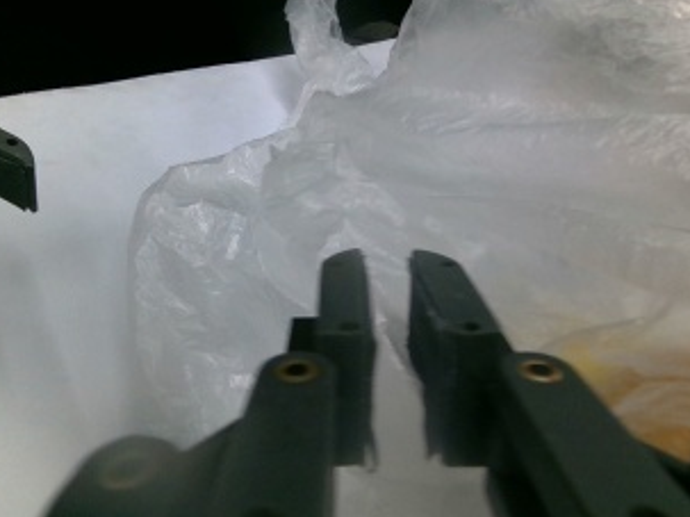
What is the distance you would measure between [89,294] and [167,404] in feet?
0.24

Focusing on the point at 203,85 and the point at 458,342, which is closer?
the point at 458,342

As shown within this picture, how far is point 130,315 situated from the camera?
0.23 meters

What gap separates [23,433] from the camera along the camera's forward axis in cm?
19.9

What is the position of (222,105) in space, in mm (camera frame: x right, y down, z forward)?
(-86, -106, 344)

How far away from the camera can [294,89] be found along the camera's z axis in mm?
363

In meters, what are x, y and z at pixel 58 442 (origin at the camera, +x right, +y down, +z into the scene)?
(-0.116, 0.075, 0.198)

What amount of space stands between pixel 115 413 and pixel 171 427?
25mm

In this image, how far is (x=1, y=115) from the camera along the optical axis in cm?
31.8

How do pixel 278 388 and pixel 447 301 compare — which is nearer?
pixel 278 388

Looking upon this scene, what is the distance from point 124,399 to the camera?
0.694 ft

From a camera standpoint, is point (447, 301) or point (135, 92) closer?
point (447, 301)

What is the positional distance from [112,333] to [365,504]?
13.7 centimetres

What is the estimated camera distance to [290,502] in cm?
4.6

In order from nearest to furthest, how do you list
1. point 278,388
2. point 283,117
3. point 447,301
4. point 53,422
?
point 278,388, point 447,301, point 53,422, point 283,117

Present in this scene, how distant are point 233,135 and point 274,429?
29.4cm

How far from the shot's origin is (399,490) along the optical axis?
0.20 meters

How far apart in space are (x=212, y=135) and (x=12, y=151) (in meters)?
0.18

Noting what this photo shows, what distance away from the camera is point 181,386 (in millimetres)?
217

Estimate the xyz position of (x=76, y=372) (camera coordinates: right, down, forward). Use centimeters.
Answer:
(-11.9, 5.0, 21.7)

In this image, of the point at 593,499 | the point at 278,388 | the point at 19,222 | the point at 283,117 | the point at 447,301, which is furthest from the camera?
the point at 283,117

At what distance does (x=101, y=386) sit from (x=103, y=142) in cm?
16.7

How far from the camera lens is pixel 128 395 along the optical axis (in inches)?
8.39
